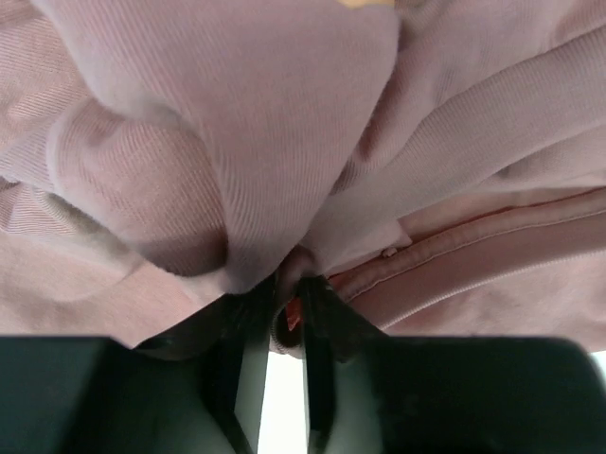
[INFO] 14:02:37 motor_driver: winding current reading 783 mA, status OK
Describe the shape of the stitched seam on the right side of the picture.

A long, gentle curve

What is the Euclidean distance between the point at 252,324 and the point at 298,130 in cm? Roughly is fine.

about 5 centimetres

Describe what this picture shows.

A close-up of crumpled dusty-pink fabric with a stitched seam, with the dark fingers of a gripper at the bottom edge.

I wonder if the point at 233,286 is further away from the camera than the spot at 285,142. Reply YES or NO.

YES

How far into the scene is the point at 190,192, counting from the camera in cm? Roughly is fine.

about 8 centimetres

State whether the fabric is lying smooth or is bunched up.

Bunched up

Compute the depth difference, the point at 533,251 minus the point at 252,324. (Unit: cm) Roughly is fine.

about 3 centimetres

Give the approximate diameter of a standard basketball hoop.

About 45 cm (18 inches)

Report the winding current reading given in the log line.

The winding current reading is 783 mA.

